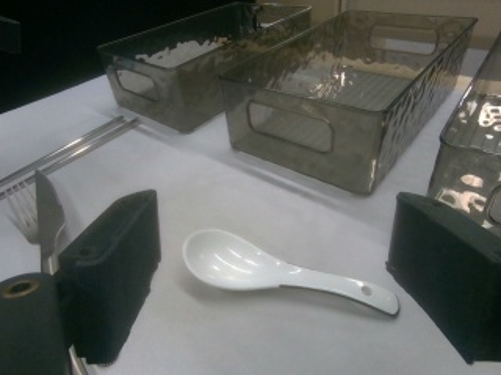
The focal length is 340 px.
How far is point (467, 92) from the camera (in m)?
0.24
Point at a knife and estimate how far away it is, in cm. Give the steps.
Position in the image: (49, 207)
Opposite edges: (37, 222), (64, 221)
Size in the image = √((64 − 37)² + (222 − 221)²) = 27 px
Real size ≈ 2.2 cm
Depth = focal length × real size ÷ size in the image = 340 × 2.2 ÷ 27 = 27.7 cm
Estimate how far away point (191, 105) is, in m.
0.37
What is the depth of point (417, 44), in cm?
42.0
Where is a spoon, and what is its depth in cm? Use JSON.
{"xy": [226, 261], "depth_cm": 22.5}
